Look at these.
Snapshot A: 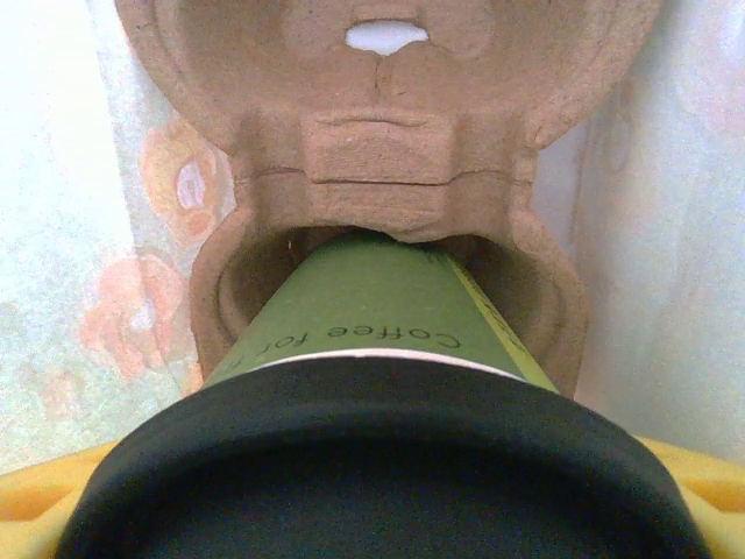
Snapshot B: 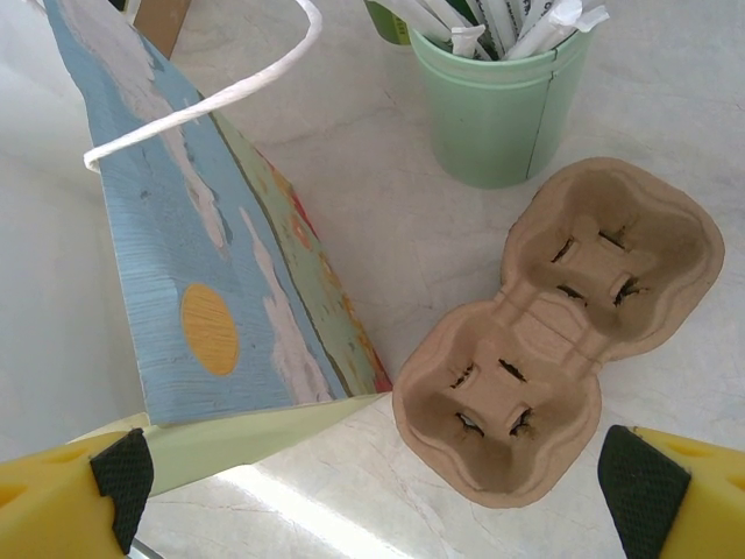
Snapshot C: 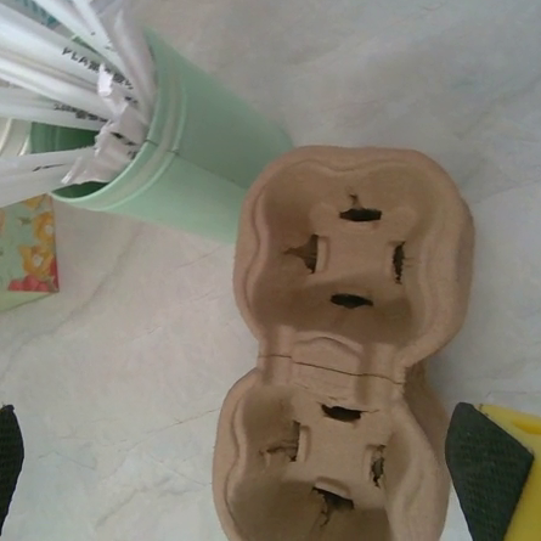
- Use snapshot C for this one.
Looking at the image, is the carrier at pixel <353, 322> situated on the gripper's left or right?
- Right.
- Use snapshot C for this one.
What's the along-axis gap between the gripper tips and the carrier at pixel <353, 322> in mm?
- 131 millimetres.
